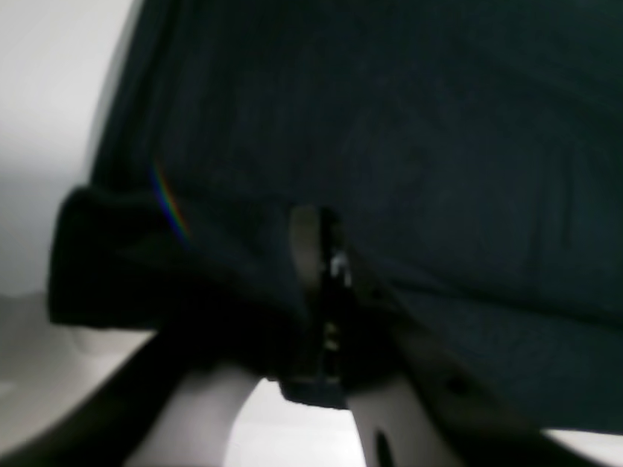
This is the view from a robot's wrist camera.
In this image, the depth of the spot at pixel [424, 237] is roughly 188 millimetres.
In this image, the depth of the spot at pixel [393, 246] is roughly 182 millimetres.
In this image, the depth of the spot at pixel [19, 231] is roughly 154 millimetres.
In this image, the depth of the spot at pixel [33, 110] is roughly 163 millimetres.
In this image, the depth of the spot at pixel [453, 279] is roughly 190 millimetres.
